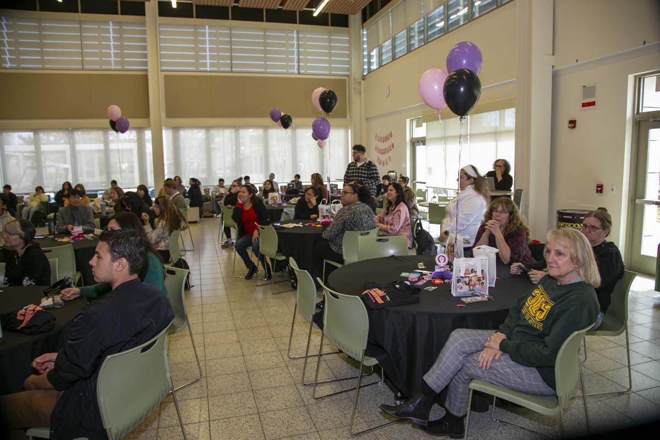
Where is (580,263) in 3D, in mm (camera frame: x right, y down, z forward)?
(1248, 215, 2363)

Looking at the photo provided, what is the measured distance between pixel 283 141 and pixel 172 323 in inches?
494

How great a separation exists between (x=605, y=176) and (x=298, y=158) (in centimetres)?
1044

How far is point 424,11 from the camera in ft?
37.2

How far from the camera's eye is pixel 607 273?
3.06 metres

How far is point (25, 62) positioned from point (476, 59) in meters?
13.5

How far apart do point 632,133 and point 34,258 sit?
6.95m

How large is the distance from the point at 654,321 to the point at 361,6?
11.0m

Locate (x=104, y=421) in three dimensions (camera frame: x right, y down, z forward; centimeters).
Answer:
(-96, 86, 203)

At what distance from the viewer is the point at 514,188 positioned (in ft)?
25.1

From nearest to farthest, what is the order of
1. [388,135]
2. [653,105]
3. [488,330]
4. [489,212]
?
1. [488,330]
2. [489,212]
3. [653,105]
4. [388,135]

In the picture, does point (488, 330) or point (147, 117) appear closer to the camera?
point (488, 330)

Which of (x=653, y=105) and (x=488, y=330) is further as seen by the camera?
(x=653, y=105)

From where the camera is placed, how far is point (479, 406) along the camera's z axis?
112 inches

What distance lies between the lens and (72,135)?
14211mm

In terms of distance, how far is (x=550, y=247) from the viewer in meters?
2.45

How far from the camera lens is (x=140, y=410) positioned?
2.23m

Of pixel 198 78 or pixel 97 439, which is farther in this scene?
pixel 198 78

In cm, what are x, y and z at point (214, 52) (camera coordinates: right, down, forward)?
(-354, -515, 1459)

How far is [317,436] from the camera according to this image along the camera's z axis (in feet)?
9.08

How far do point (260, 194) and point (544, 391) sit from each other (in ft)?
37.2

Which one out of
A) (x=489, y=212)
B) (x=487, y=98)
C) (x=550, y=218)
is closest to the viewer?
(x=489, y=212)

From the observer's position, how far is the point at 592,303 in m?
2.27
